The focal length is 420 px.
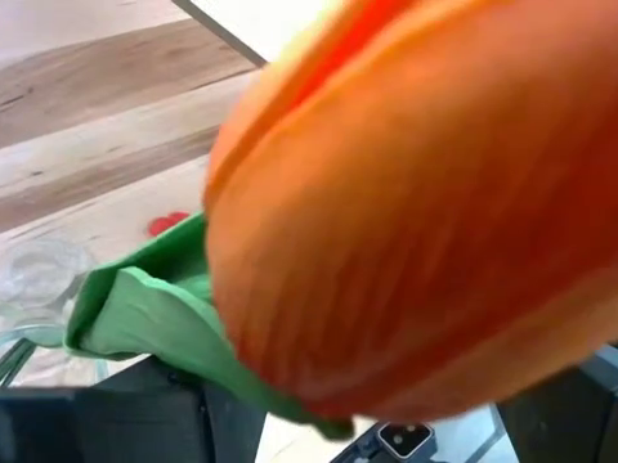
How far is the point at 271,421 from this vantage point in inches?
14.57

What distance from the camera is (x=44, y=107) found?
26.1 centimetres

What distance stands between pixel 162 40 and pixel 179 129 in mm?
58

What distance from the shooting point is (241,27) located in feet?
0.533

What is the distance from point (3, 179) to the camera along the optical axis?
25.8 centimetres

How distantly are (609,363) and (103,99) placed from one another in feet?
0.972

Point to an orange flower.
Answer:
[471, 193]

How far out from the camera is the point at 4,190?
0.259 meters

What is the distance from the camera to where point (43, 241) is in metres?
0.272

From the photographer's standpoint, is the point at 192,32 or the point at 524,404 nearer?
the point at 524,404

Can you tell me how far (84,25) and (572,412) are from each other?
0.310m

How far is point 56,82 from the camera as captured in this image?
0.860 feet

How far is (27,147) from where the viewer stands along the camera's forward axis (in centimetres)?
26.1

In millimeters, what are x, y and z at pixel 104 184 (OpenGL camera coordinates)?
(-132, 31, -283)

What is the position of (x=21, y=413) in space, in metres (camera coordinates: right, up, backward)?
(-0.024, -0.015, -0.037)

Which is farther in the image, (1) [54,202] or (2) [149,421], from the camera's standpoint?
(1) [54,202]

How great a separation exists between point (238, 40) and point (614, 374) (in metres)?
0.160
